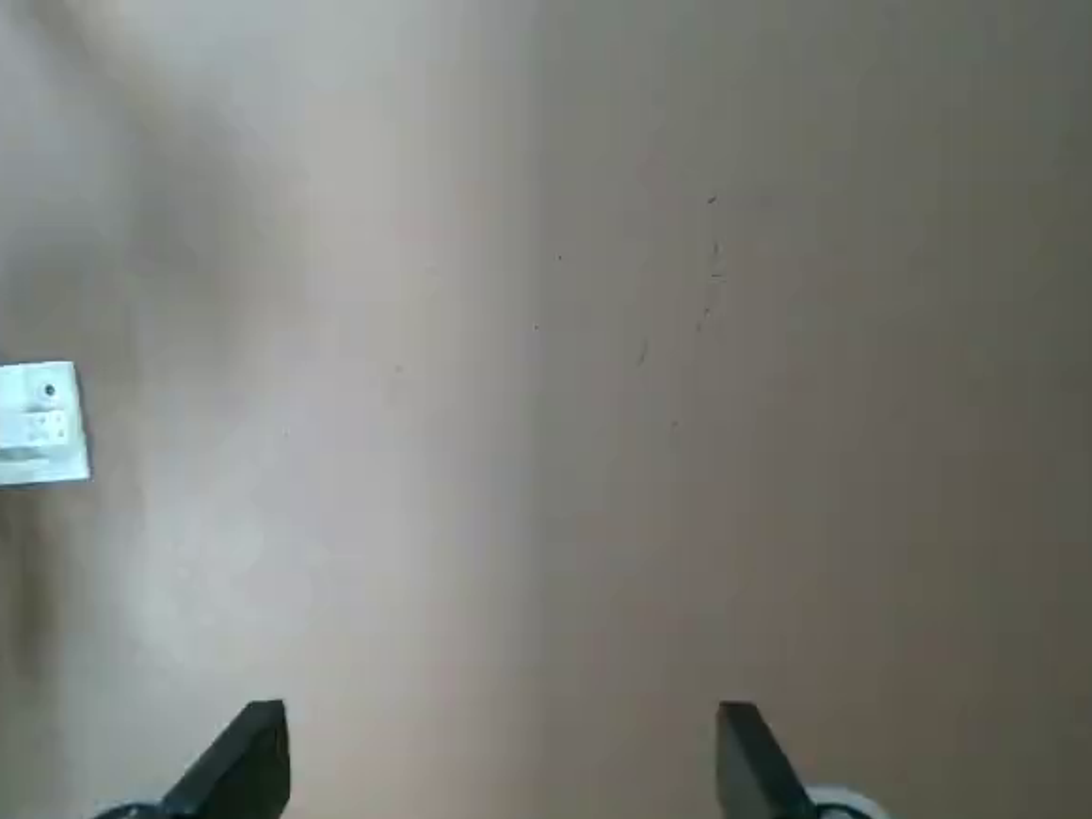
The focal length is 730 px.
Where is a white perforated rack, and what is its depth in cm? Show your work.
Location: (12, 418)
Edges: (16, 366), (16, 482)
Size in pixels = 482 - 366 = 116 px
Physical size ~ 9.9 cm
Distance from the camera = focal length * physical size / size in pixels = 730 * 9.9 / 116 = 62.3 cm
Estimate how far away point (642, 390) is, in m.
0.582
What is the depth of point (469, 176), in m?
0.573
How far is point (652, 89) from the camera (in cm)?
55.6
